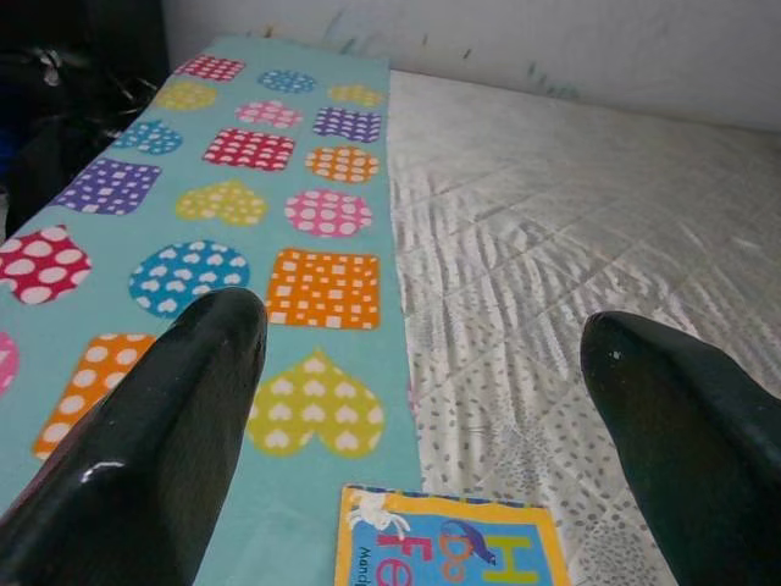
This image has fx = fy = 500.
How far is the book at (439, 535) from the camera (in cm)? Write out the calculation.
Physical size ≈ 17.8 cm
Edges: (339, 535), (558, 535)
Apparent size = 558 − 339 = 219 px
Depth = focal length × physical size ÷ apparent size = 500 × 17.8 ÷ 219 = 40.6 cm
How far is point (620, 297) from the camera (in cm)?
68.3
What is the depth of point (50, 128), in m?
0.85
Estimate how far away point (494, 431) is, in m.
0.48
